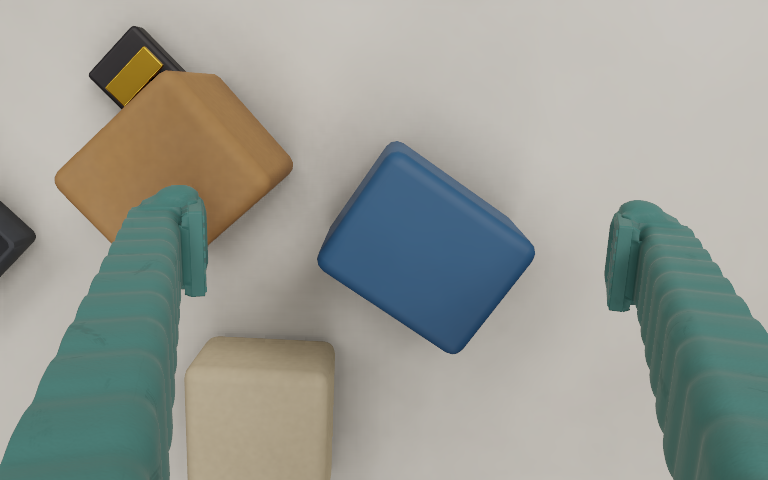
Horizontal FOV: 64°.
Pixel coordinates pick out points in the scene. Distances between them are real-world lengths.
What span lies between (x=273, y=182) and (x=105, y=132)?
0.09 meters

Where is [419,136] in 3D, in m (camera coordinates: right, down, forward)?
(0.023, -0.067, 0.399)

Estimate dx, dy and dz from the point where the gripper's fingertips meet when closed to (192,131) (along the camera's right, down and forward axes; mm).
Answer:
(-107, -55, 8)

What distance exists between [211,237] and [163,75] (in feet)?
0.28

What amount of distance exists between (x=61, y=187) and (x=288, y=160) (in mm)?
128

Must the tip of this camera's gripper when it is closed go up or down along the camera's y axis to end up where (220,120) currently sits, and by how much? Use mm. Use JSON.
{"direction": "up", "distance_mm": 61}

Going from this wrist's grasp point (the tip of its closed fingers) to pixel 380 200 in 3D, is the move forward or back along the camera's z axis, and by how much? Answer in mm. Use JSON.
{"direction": "forward", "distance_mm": 25}

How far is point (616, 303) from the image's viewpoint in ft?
0.87

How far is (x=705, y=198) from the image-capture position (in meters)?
0.41

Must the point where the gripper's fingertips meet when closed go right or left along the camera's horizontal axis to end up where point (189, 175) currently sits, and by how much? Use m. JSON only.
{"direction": "left", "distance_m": 0.111}

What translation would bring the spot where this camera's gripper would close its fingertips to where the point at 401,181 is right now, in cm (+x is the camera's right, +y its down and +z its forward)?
(-0.2, -3.1, 2.3)

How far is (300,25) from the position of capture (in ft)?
1.26

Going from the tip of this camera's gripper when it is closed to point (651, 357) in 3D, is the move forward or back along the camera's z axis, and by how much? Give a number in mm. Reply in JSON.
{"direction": "back", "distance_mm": 109}

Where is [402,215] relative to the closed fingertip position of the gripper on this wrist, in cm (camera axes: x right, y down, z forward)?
(-0.1, -1.3, 2.7)

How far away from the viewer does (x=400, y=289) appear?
340 millimetres

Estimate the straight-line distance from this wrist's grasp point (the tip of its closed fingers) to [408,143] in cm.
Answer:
11.5

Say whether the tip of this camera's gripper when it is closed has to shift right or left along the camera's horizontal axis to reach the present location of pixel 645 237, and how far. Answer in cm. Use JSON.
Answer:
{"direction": "right", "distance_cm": 10.0}

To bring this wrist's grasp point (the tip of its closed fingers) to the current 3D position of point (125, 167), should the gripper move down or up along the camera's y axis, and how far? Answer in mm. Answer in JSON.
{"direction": "up", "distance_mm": 37}

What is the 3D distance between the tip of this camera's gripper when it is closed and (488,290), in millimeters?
65

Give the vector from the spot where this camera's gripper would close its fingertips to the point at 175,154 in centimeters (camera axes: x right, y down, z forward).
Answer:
(-11.7, -4.3, 1.1)
